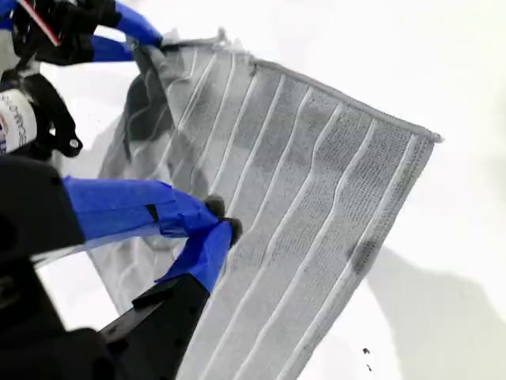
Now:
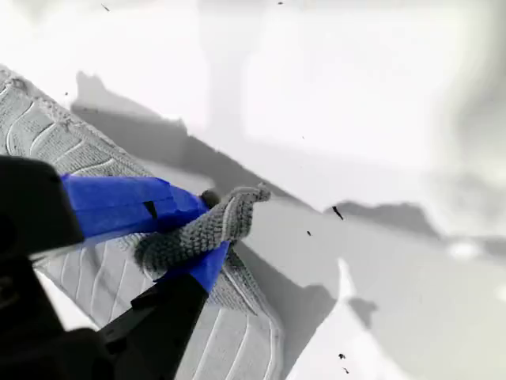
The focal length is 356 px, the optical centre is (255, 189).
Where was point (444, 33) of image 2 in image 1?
out of view
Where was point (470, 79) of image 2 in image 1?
out of view
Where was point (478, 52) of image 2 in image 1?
out of view
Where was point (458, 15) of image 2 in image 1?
out of view
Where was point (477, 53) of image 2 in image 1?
out of view
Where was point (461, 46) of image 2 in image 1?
out of view
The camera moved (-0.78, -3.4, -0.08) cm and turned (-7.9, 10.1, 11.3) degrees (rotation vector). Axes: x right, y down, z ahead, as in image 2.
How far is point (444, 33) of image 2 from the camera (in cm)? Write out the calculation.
Same point in image 1: out of view, so can't triangulate
Depth by eye ≈ 11.4 cm
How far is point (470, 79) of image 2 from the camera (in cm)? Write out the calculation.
Same point in image 1: out of view, so can't triangulate
Depth by eye ≈ 11.3 cm
